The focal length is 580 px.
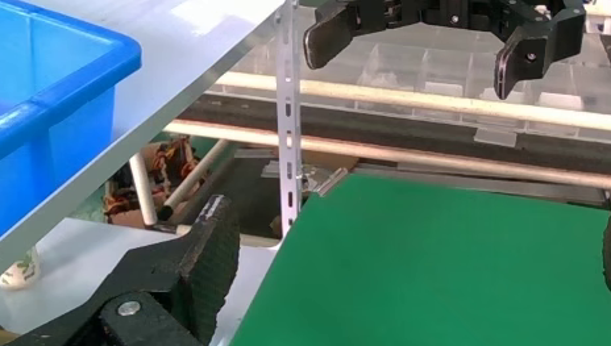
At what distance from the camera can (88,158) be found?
363 millimetres

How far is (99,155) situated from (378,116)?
2.523 ft

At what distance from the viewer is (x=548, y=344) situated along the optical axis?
573 mm

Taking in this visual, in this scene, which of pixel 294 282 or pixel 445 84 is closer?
pixel 294 282

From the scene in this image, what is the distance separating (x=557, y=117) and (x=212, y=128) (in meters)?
0.62

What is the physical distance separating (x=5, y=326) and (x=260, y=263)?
0.32 m

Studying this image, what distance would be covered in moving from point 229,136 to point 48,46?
0.73 meters

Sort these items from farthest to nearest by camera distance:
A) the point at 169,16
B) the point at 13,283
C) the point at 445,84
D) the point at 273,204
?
1. the point at 273,204
2. the point at 445,84
3. the point at 13,283
4. the point at 169,16

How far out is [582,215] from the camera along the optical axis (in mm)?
755

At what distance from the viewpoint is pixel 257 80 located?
1.11m

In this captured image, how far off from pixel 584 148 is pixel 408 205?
1.300 ft

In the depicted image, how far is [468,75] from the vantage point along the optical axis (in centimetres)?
113.7

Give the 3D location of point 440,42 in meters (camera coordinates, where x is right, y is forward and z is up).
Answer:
(0.311, 1.293, 0.300)

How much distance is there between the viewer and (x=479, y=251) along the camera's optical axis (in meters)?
0.70

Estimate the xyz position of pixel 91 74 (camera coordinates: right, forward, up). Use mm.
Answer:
(-114, 331, 53)

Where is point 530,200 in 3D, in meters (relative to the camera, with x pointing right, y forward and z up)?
(0.323, 0.789, -0.040)

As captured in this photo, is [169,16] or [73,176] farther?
[169,16]

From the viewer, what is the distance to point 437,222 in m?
0.75

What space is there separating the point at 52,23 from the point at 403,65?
2.988 feet

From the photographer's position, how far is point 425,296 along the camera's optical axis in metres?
0.64

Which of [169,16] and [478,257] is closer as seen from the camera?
[169,16]

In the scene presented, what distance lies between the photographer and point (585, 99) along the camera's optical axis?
1028 millimetres

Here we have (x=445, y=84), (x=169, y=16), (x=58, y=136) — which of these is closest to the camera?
(x=58, y=136)
